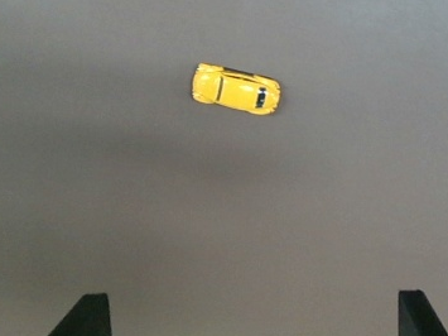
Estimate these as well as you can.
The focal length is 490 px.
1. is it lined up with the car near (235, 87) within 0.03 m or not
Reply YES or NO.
NO.
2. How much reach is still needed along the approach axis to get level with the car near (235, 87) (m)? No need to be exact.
Approximately 0.42 m.
